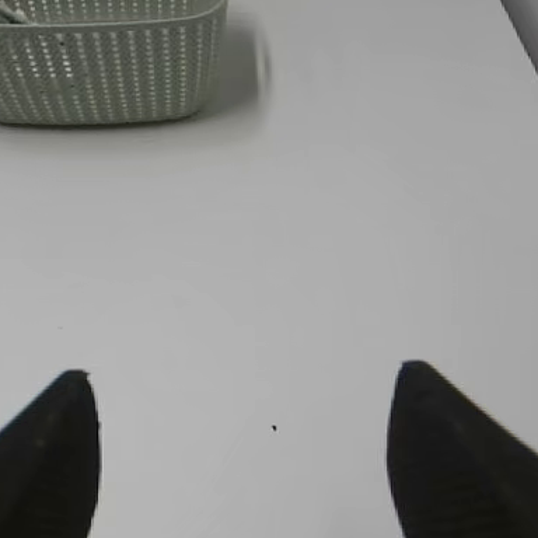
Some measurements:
How far forward along the approach axis does the basket at pixel (83, 44) sit relative to the gripper's fingertips? Roughly is fine.
Answer:
Roughly 14 inches.
Align with the basket at pixel (83, 44): left or right?
Answer:
Should be left.
